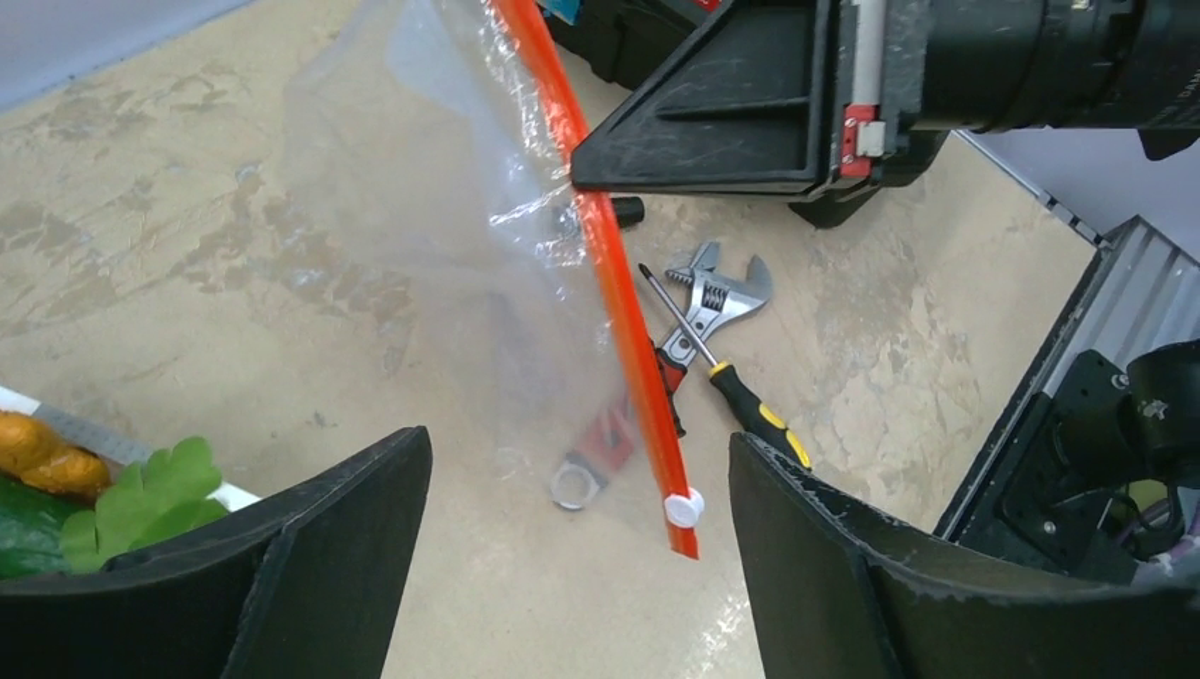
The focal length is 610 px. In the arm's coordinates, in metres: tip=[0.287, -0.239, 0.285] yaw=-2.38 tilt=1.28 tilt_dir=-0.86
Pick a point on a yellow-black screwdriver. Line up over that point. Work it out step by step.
Yellow-black screwdriver: at (726, 382)
Going straight down, the gripper lands at: (522, 557)
Error right in the picture ≈ 0.140 m
Error up in the picture ≈ 0.122 m
Picture right, in the arm's axes = (cos(yaw), sin(yaw)) = (cos(-2.38), sin(-2.38)) = (-0.724, -0.690)
Picture up, in the arm's axes = (-sin(yaw), cos(yaw)) = (0.690, -0.724)
Move = error right × picture right + error up × picture up = 0.140 × (-0.724, -0.690) + 0.122 × (0.690, -0.724) = (-0.017, -0.185) m
Goal = tip + move = (0.287, -0.239) + (-0.017, -0.185) = (0.270, -0.424) m
Length of the move = √((-0.017)² + (-0.185)²) = 0.186 m
Lined up before the move (within 0.02 m)? 0.186 ≥ 0.02, so no
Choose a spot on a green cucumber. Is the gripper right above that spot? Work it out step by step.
Green cucumber: at (36, 512)
Going straight down, the gripper lands at: (522, 557)
Error right in the picture ≈ -0.229 m
Error up in the picture ≈ 0.007 m
Picture right, in the arm's axes = (cos(yaw), sin(yaw)) = (cos(-2.38), sin(-2.38)) = (-0.724, -0.690)
Picture up, in the arm's axes = (-sin(yaw), cos(yaw)) = (0.690, -0.724)
Move = error right × picture right + error up × picture up = -0.229 × (-0.724, -0.690) + 0.007 × (0.690, -0.724) = (0.171, 0.153) m
Goal = tip + move = (0.287, -0.239) + (0.171, 0.153) = (0.458, -0.086) m
Length of the move = √(0.171² + 0.153²) = 0.229 m
Lined up (within 0.02 m)? 0.229 ≥ 0.02, so no
